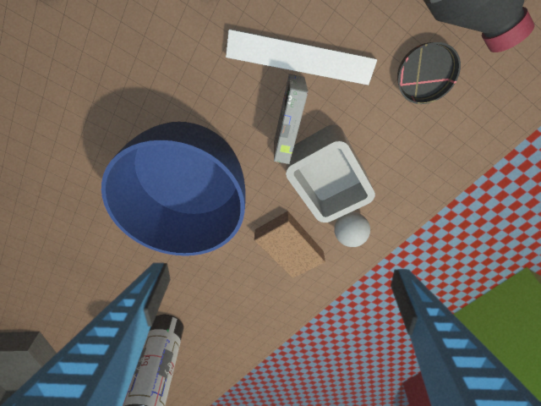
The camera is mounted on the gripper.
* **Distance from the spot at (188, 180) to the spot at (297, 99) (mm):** 157
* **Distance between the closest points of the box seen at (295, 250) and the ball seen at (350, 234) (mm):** 32
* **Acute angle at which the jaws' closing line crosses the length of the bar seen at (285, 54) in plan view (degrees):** 10
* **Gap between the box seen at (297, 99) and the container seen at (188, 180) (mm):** 34
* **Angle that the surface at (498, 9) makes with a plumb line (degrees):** 53
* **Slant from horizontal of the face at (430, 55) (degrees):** 0
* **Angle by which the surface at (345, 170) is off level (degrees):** 0
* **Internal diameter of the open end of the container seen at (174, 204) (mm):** 125
